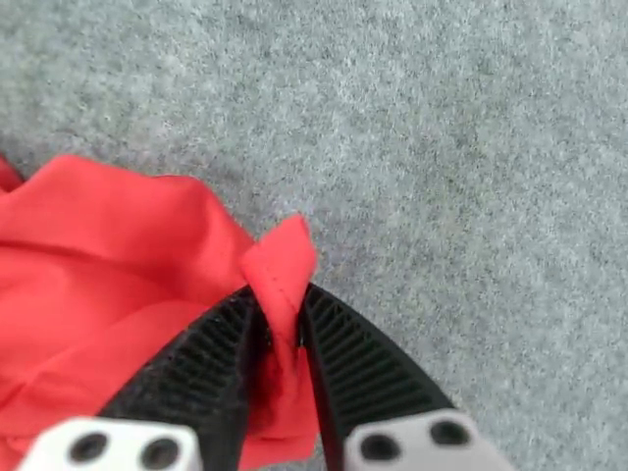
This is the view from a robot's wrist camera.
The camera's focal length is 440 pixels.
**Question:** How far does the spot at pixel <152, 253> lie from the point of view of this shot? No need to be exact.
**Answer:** ~0.14 m.

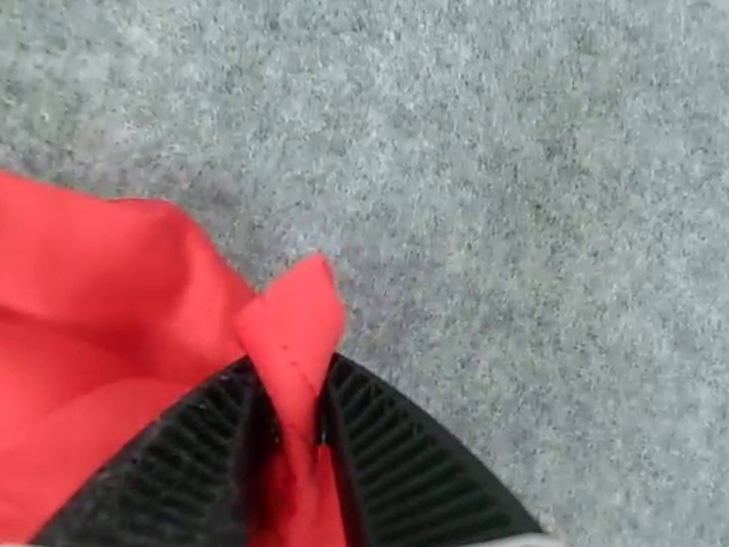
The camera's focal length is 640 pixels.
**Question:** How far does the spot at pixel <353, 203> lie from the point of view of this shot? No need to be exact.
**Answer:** ~0.17 m.

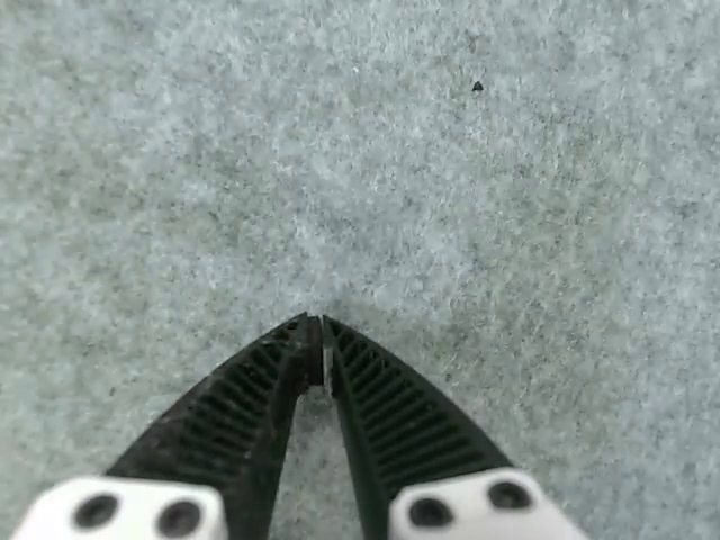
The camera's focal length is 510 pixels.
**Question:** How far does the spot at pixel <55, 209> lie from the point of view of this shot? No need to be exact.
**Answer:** ~0.12 m.

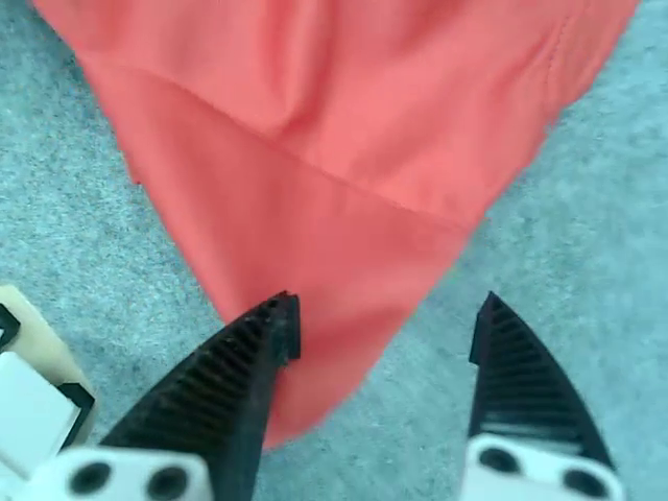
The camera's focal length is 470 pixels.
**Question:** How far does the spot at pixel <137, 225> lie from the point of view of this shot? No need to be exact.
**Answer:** ~0.21 m.

